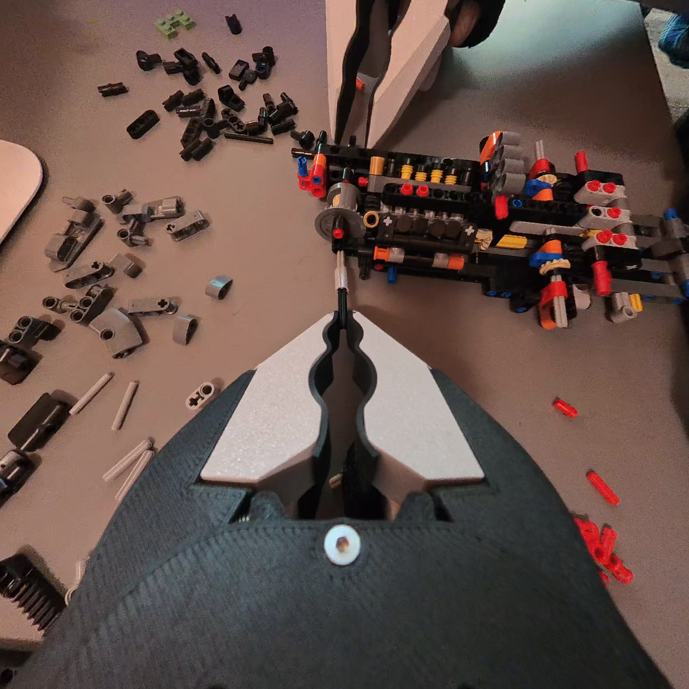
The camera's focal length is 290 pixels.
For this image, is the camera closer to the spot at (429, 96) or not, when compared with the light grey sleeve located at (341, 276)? No
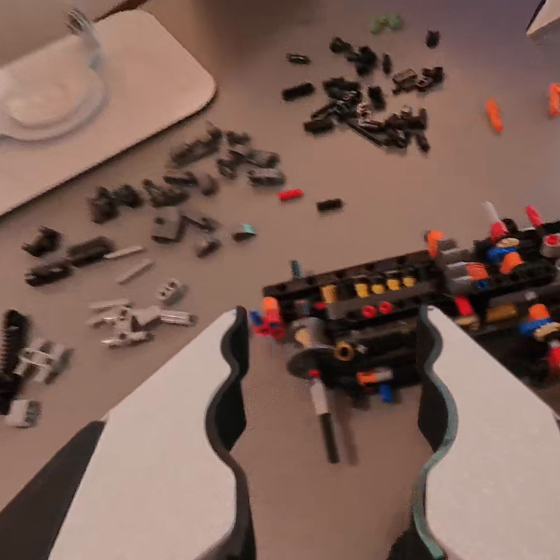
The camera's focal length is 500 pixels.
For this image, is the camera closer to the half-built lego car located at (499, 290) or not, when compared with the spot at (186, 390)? No
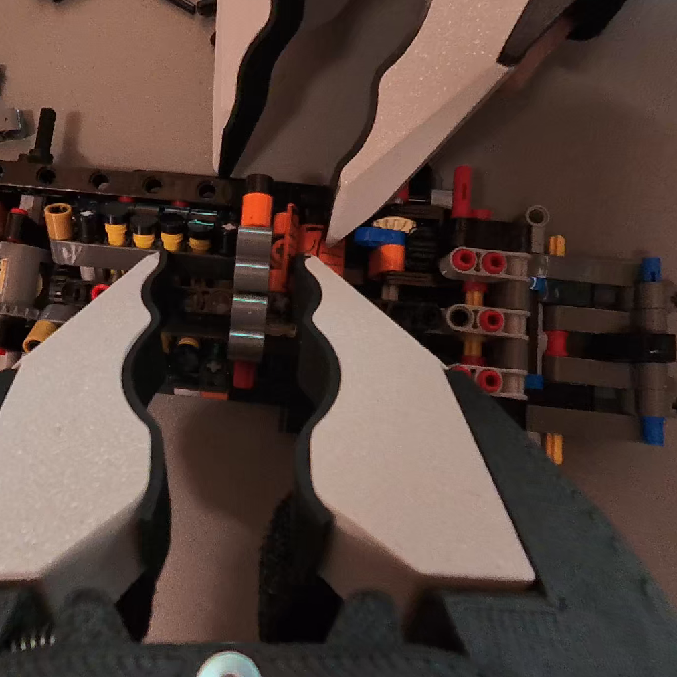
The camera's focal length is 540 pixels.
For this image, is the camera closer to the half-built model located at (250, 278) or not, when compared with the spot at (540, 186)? Yes
